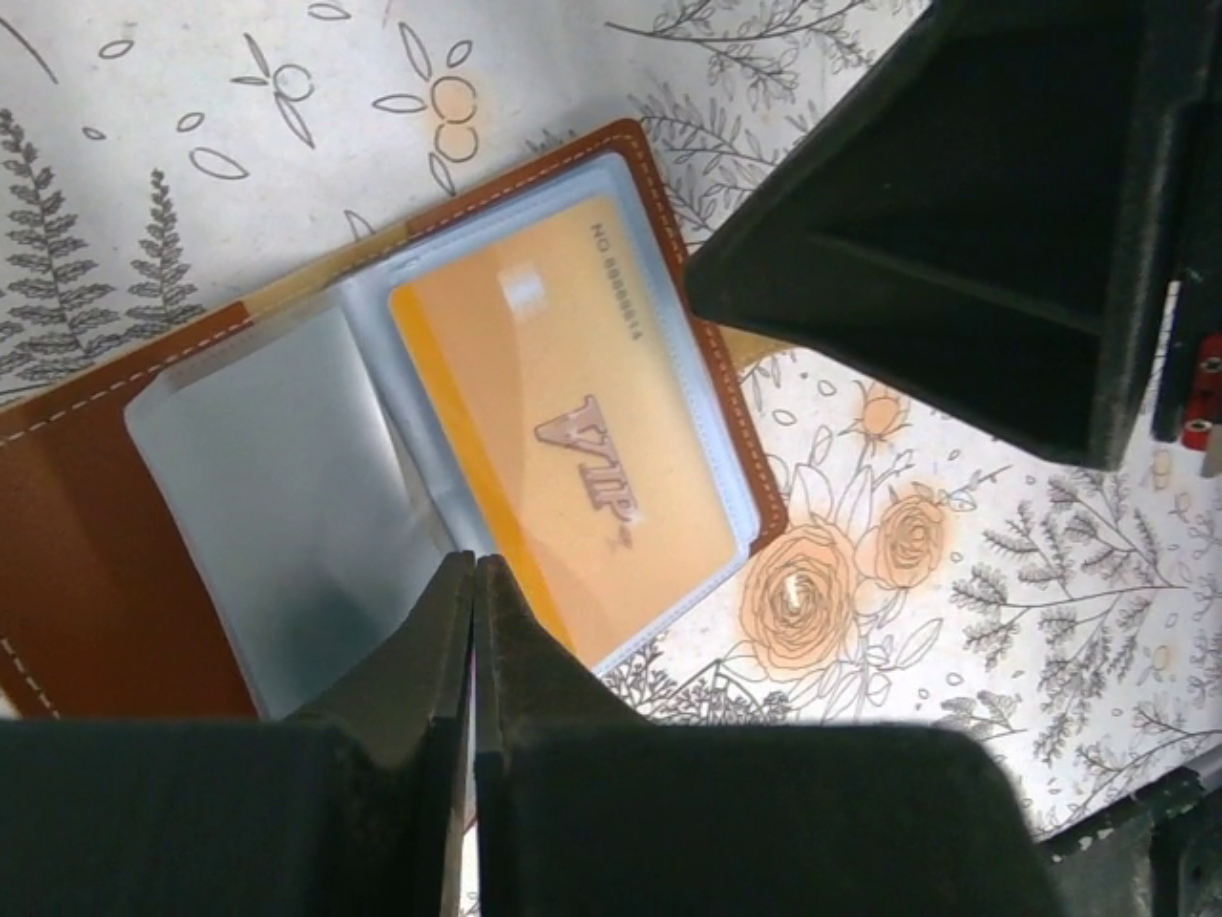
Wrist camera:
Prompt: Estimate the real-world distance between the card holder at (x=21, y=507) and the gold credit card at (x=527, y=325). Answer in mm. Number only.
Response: 93

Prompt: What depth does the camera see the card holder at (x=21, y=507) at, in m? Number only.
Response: 0.135

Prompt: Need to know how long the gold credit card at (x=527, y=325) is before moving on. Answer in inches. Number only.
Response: 3.3

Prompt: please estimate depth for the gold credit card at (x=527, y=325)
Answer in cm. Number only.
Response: 15.5

